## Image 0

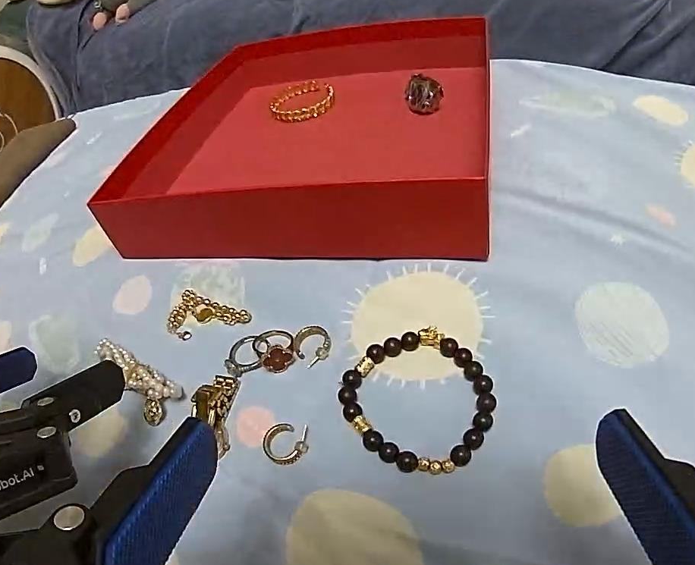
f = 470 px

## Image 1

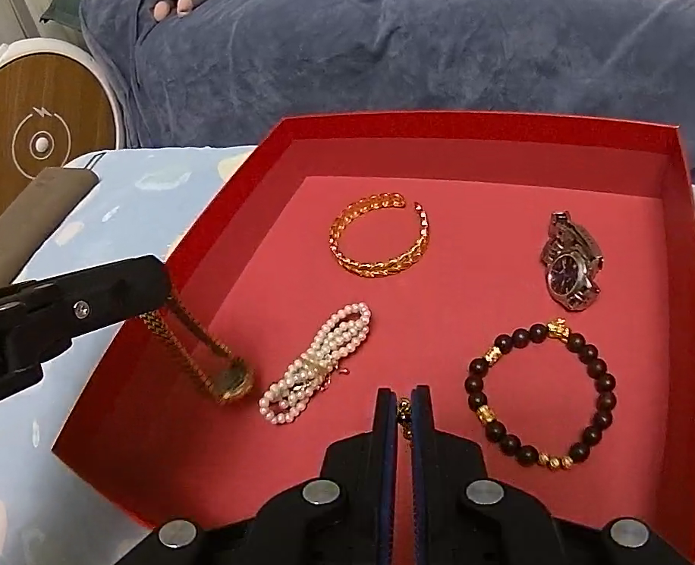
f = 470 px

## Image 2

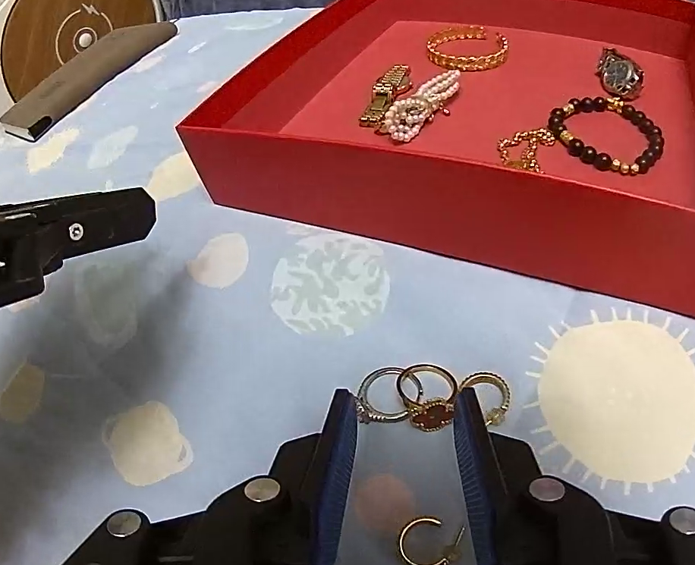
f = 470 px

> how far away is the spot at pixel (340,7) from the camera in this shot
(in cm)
27.8
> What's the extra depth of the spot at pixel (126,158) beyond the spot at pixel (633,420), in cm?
17.0
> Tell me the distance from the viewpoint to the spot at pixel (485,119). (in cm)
23.4
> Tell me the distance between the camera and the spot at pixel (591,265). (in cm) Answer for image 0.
20.6
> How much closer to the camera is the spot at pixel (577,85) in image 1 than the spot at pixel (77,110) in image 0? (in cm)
54.9
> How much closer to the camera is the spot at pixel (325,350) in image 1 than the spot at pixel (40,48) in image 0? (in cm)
77.2
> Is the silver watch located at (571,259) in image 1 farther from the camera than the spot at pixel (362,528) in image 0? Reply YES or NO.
YES
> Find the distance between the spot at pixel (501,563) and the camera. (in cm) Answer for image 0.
13.3
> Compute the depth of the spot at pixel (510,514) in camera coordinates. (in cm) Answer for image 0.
14.4
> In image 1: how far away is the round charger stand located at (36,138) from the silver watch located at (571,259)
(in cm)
114.9
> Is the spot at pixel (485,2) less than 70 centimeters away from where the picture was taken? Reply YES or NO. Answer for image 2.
YES
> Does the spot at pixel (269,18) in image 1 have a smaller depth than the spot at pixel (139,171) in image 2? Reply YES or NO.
NO
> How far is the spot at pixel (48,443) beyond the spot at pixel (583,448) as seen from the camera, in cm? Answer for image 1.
8.9
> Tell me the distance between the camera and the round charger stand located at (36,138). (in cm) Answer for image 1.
89.4
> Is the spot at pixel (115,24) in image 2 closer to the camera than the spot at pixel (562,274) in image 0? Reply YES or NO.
NO
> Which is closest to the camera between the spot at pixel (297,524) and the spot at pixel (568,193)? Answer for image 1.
spot at pixel (297,524)
